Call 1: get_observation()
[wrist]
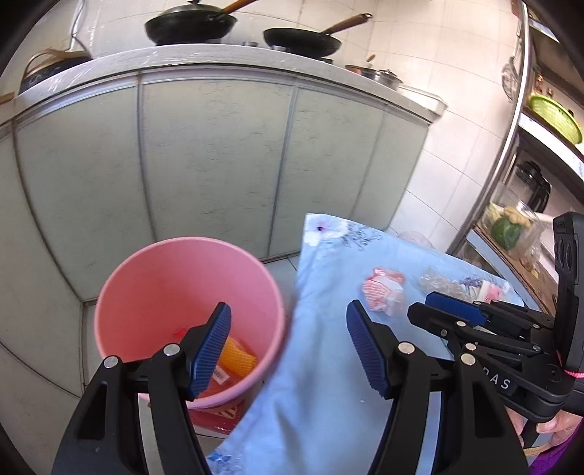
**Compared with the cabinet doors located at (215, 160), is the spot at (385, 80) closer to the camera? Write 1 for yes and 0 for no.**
0

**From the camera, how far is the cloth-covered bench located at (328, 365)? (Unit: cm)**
20.6 cm

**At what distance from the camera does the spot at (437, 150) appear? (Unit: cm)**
84.9 cm

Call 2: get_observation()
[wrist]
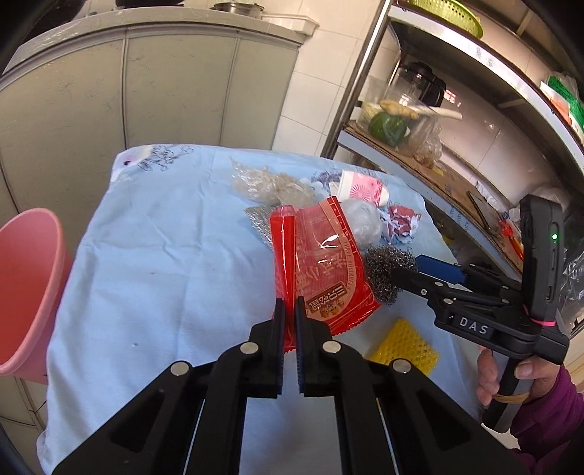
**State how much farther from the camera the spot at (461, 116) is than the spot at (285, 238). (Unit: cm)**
27.0 cm

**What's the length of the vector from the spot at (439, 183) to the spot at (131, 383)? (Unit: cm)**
64.6 cm

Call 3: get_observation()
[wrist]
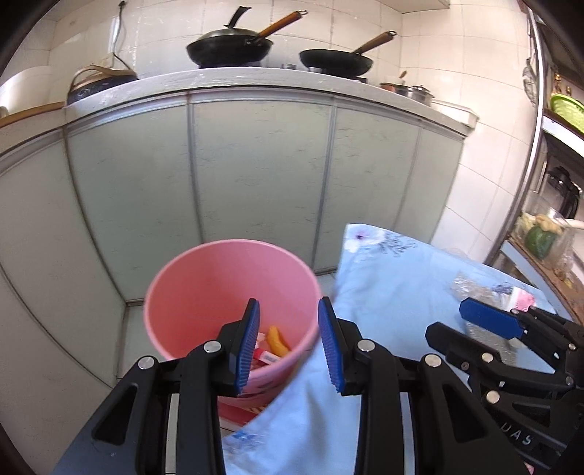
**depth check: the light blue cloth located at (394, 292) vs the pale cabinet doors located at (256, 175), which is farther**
The pale cabinet doors

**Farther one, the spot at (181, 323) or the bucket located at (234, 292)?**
The bucket located at (234, 292)

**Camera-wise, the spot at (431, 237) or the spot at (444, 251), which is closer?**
The spot at (444, 251)

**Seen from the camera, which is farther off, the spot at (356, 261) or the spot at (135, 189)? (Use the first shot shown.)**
The spot at (135, 189)

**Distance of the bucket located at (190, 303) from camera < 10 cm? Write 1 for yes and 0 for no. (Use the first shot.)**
0

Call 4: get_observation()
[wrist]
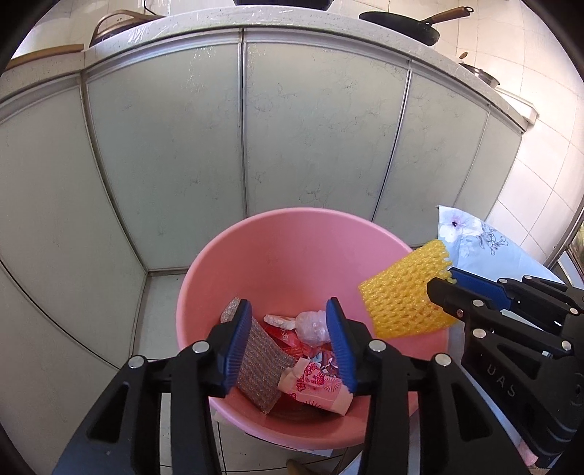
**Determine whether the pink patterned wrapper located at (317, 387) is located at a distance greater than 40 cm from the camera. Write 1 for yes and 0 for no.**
0

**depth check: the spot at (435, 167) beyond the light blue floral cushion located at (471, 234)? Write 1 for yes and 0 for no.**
1

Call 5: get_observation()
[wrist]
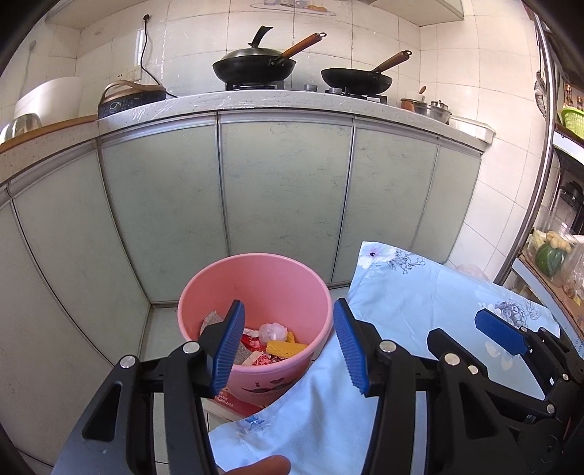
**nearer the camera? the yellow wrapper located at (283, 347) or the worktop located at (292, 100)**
The yellow wrapper

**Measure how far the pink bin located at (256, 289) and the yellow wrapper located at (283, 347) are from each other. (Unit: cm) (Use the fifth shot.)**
12.6 cm

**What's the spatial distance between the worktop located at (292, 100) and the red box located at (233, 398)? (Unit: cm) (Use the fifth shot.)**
72.1 cm

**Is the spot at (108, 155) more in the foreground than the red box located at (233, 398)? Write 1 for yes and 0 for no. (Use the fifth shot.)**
0

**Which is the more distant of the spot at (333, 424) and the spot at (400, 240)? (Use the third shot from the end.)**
The spot at (400, 240)

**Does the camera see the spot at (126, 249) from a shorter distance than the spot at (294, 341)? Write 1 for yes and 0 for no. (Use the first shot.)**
0

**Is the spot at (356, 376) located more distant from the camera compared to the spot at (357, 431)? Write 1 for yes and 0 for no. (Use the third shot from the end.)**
0

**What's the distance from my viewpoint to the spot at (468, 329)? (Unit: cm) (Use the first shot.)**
9.9 cm

